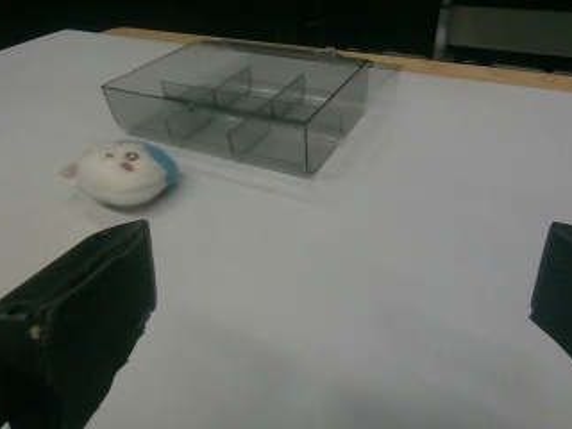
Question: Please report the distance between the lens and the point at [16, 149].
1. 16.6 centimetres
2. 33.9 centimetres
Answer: 2

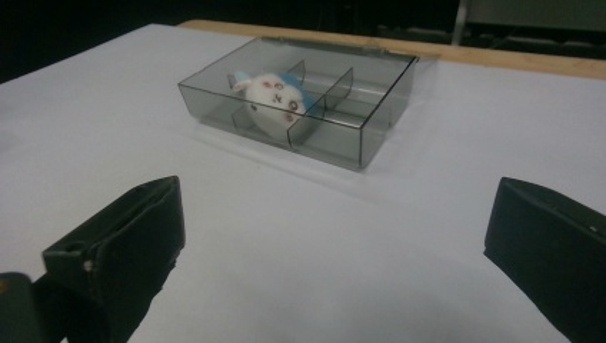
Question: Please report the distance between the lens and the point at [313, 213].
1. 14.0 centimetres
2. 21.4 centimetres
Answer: 2

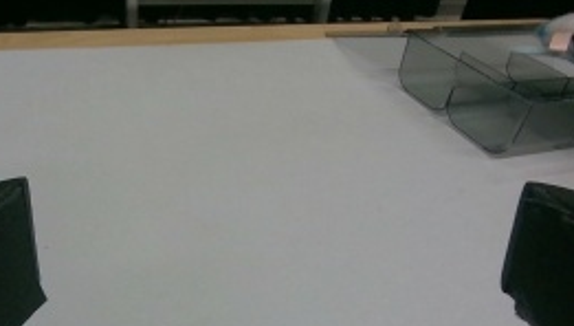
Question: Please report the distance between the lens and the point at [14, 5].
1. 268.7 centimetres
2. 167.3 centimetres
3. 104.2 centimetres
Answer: 2

